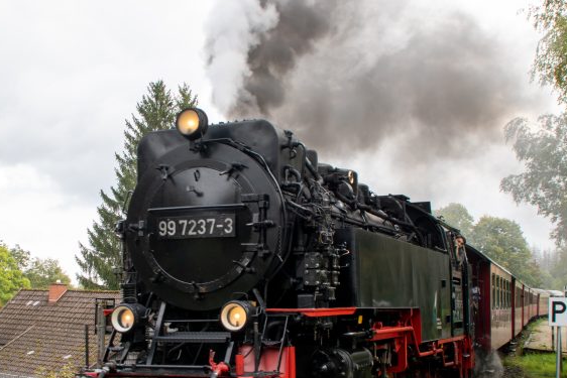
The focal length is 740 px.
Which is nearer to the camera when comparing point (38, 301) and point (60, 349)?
point (60, 349)

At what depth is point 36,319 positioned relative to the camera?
75.6 ft

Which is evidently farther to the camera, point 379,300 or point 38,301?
point 38,301

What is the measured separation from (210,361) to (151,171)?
2.28 meters

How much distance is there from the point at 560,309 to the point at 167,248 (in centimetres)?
650

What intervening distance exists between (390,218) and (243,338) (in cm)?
457

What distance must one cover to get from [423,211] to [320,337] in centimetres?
543

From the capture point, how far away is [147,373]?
6.32 metres

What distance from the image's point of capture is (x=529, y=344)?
24762 millimetres

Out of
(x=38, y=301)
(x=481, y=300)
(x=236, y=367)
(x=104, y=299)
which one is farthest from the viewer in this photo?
(x=38, y=301)

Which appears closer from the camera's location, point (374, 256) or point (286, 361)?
point (286, 361)

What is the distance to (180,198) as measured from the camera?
7291mm

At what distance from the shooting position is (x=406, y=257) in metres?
9.55

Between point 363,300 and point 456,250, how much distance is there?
603 cm

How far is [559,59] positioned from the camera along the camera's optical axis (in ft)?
48.7

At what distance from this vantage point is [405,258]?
949 centimetres

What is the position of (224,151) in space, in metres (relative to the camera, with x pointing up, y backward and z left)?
(0.36, -7.26, 0.58)

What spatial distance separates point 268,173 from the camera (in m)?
7.03

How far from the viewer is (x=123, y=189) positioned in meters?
35.5

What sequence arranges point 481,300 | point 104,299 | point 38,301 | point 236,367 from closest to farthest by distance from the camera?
point 236,367 → point 104,299 → point 481,300 → point 38,301

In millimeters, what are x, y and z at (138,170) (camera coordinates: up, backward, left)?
(199, -7908, 1558)

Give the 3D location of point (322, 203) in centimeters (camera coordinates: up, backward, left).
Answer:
(-14, -744, -38)

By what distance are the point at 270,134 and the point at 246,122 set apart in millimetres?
289
